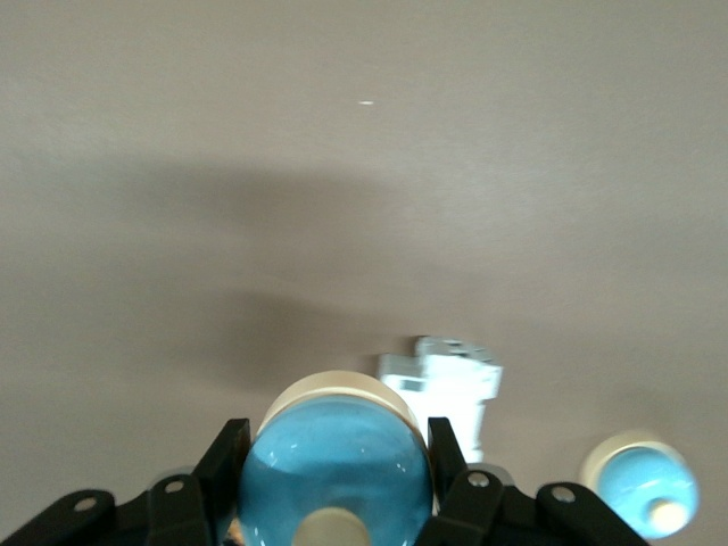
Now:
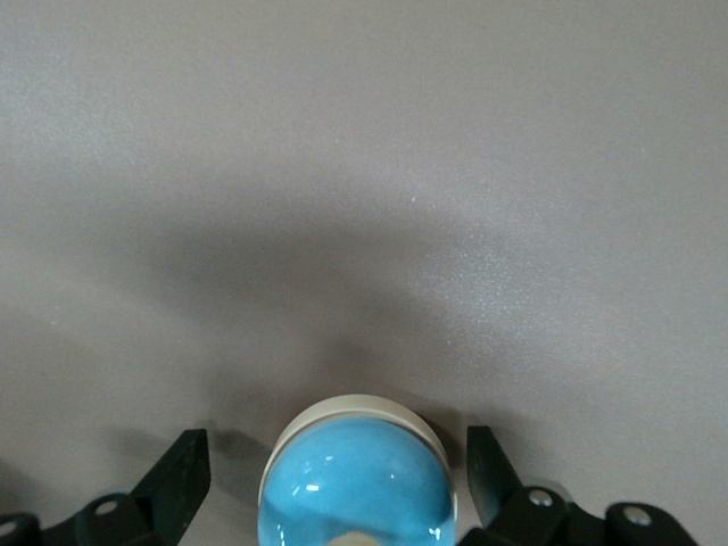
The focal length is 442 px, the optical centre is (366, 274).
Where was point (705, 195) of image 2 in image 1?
out of view
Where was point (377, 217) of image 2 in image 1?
[676, 166]
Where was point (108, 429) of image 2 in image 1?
[554, 316]
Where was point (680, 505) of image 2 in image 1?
out of view
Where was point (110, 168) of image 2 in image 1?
[529, 181]
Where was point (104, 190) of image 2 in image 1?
[527, 194]
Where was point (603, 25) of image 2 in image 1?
out of view
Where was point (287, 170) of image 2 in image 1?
[624, 155]
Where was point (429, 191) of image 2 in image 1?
[702, 144]
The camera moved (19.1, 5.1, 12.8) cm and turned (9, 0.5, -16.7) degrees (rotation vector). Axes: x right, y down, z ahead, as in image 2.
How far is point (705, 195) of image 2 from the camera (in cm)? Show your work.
In image 1: out of view, so can't triangulate
Depth ≈ 14.4 cm
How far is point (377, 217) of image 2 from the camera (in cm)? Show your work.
In image 1: (676, 166)
Lens distortion: small
Without the rotation = (676, 166) rotated by (-9, -0.5, 16.7) degrees = (675, 328)
Shift in x = 675 − 377 = 298 px
Pixels from centre = 675 − 366 = 309 px
Depth = (focal length × move right − pixels from centre × move ahead) ÷ shift = (442 × 19.1 − 309 × 12.8) ÷ 298 = (8442.2 − 3955.2) ÷ 298 = 4487 ÷ 298 = 15.1 cm
